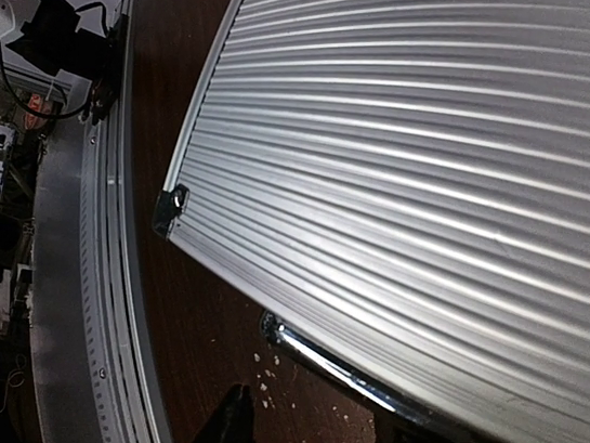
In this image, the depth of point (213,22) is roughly 258 millimeters.
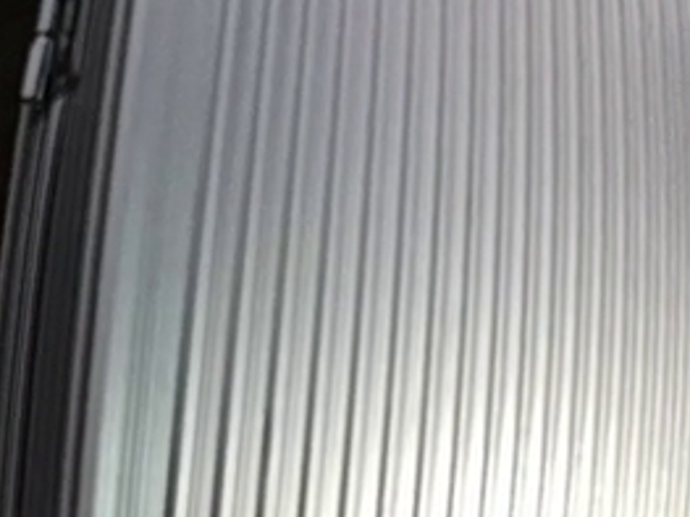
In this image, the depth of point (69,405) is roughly 78 millimeters.
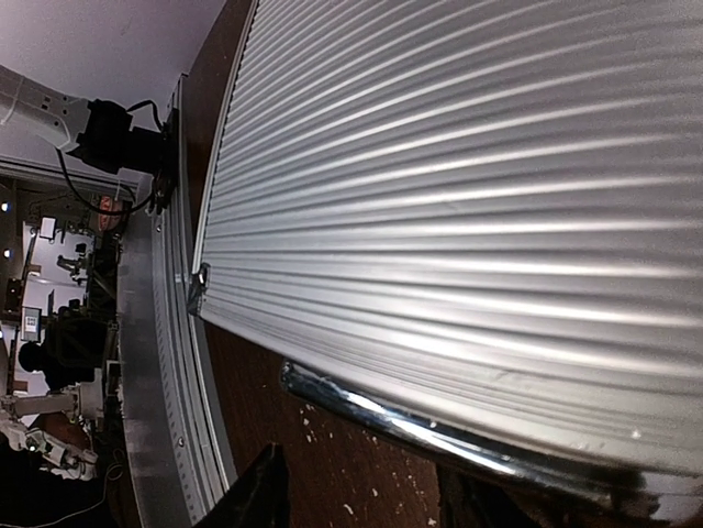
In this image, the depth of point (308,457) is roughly 165 millimeters.
